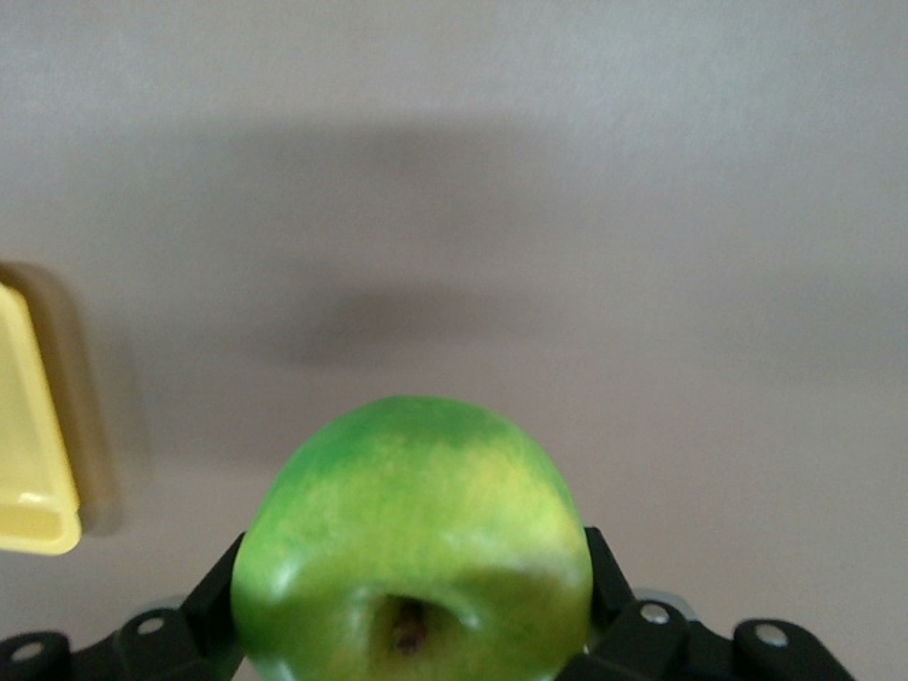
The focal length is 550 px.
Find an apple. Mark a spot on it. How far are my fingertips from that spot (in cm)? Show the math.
Where the fingertips would meet: pixel (421, 542), depth ≈ 16.4 cm
Apple: pixel (414, 546), depth ≈ 10.3 cm
Forward = object depth - fingertip depth = 10.3 - 16.4 = -6.1 cm
Right of the fingertips ≈ 0.3 cm
Down from the fingertips ≈ -2.1 cm
Distance = √(forward² + right² + down²) = √((-6.1)² + 0.3² + (-2.1)²) = 6.5 cm
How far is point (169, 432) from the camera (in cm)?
45.8
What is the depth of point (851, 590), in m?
0.450
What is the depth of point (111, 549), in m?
0.523
